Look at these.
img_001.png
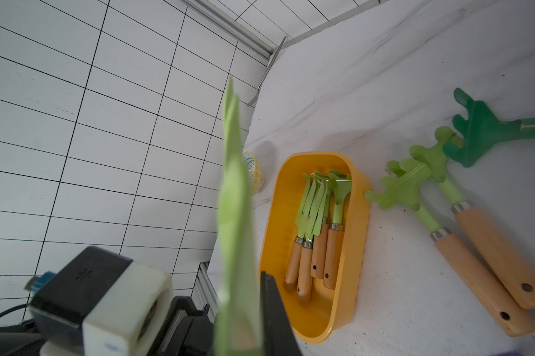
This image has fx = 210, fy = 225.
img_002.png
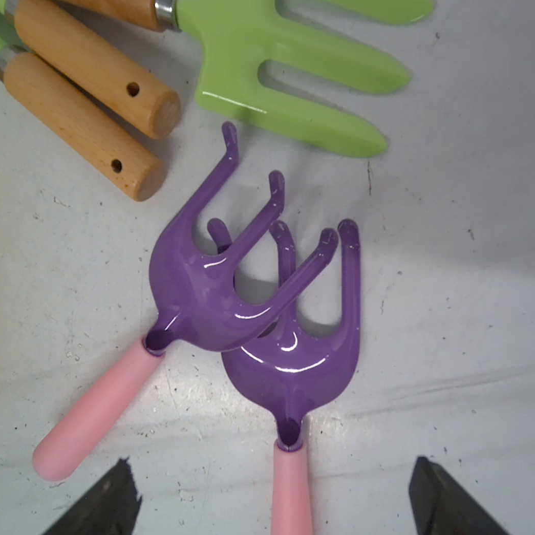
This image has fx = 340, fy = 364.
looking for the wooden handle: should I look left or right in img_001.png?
right
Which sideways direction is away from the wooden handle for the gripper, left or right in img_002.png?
right
